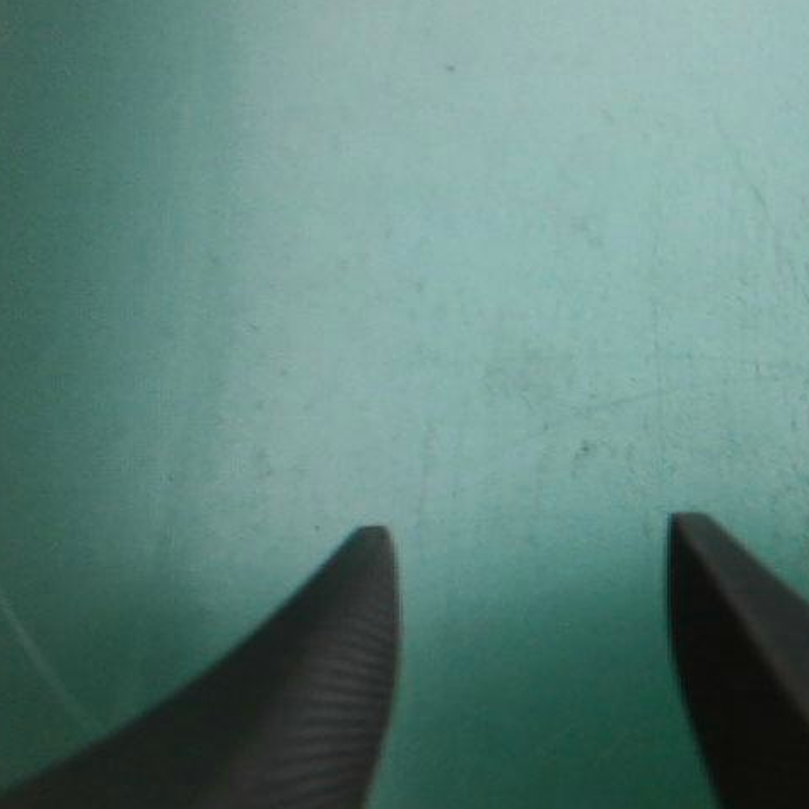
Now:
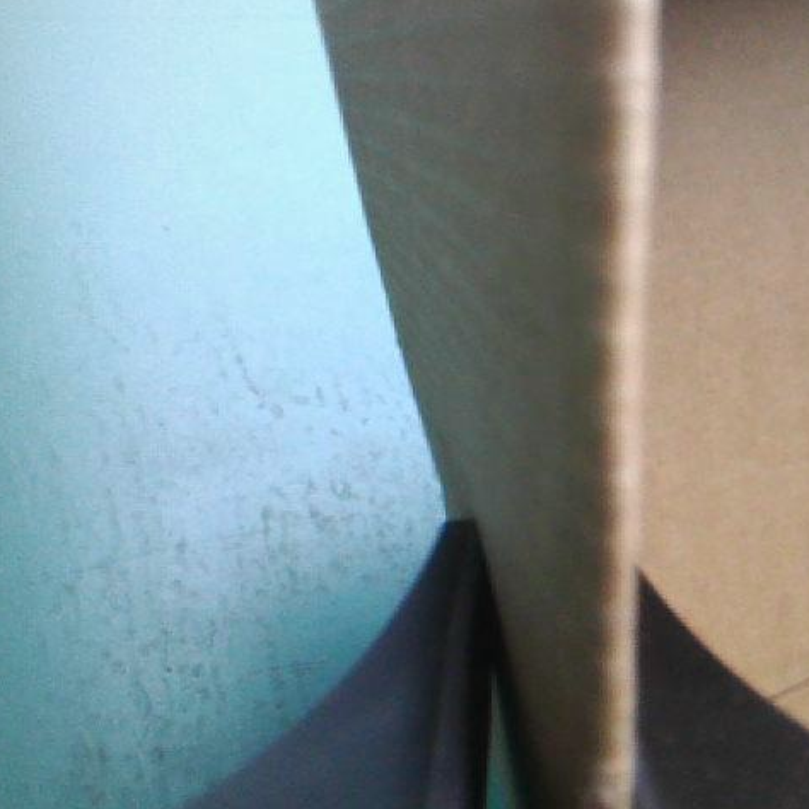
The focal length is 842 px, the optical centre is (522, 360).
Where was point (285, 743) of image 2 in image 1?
on the gripper
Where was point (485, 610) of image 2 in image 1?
on the gripper
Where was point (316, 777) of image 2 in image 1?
on the gripper
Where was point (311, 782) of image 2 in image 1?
on the gripper
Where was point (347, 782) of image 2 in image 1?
on the gripper
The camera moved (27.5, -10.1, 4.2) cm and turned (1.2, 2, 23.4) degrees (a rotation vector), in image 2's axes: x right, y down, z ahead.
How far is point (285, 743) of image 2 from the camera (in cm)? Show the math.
Match in image 1: it moves with the camera, so can't triangulate
Depth by eye: about 6.9 cm
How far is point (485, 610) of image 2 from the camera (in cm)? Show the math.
Match in image 1: it moves with the camera, so can't triangulate
Depth by eye: about 10.0 cm
